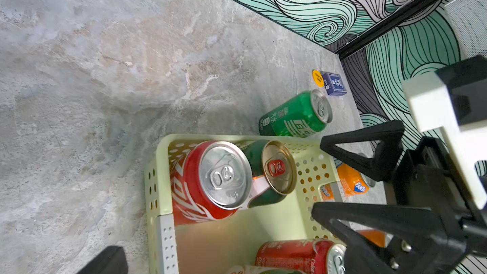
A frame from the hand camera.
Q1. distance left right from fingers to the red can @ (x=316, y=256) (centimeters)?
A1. right: 8.8 cm

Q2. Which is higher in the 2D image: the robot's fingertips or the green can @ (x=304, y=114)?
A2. the green can @ (x=304, y=114)

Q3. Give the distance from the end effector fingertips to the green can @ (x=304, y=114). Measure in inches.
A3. 10.9 in

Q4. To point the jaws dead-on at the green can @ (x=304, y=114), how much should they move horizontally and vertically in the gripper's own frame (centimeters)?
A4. right: 10.6 cm and down: 4.9 cm

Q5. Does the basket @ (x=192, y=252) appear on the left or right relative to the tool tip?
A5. left

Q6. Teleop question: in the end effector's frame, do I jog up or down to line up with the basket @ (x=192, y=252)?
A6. down

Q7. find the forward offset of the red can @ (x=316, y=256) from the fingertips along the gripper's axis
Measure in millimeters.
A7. 96 mm

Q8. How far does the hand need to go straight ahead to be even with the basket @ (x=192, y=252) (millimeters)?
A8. 113 mm

